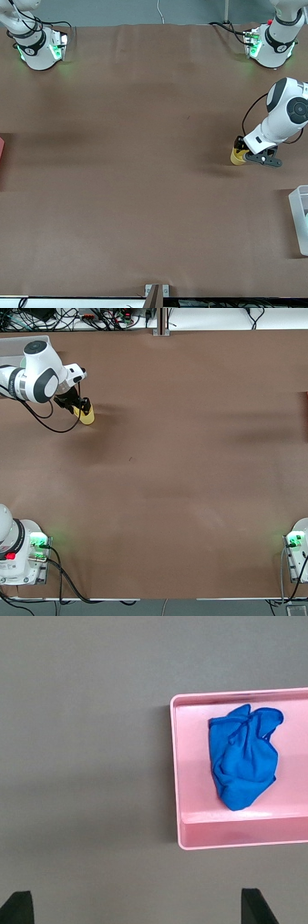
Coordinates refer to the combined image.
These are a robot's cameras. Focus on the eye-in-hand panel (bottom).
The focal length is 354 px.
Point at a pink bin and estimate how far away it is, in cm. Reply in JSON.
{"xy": [273, 832], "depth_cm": 59.5}
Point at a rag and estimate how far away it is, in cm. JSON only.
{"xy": [243, 755], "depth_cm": 60.4}
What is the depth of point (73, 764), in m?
0.637
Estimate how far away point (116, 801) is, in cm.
64.9
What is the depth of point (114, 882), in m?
0.675
